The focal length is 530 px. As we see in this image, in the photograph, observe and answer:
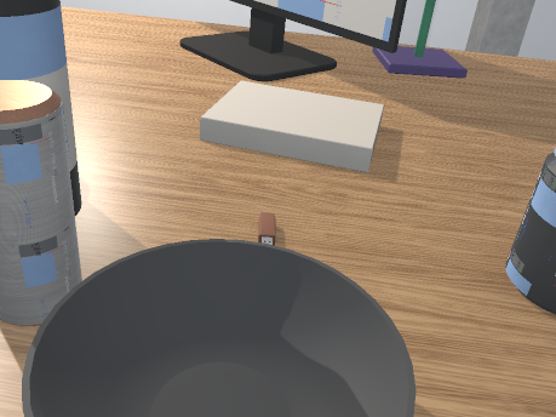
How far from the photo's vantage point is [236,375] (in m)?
0.291

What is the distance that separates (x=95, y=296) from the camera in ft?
0.902

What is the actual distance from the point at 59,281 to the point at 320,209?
227 millimetres

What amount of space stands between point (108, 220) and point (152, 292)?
0.134 metres

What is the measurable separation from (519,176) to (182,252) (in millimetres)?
391

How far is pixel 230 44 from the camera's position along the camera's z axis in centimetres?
85.8

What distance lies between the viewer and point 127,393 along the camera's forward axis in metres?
0.270

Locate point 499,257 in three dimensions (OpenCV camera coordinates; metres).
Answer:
(0.172, 0.038, 0.421)

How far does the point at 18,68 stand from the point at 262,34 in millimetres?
555

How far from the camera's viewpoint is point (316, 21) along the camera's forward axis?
2.383 feet

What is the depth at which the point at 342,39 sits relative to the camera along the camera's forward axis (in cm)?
99.5

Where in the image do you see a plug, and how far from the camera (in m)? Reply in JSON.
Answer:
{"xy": [267, 228], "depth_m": 0.405}

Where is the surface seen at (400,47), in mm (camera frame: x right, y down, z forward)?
(208, -273, 914)

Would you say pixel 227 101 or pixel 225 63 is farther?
pixel 225 63

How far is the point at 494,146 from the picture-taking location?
0.615m

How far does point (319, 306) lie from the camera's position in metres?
0.302

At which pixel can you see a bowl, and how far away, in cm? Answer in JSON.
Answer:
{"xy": [218, 375], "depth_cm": 29.0}
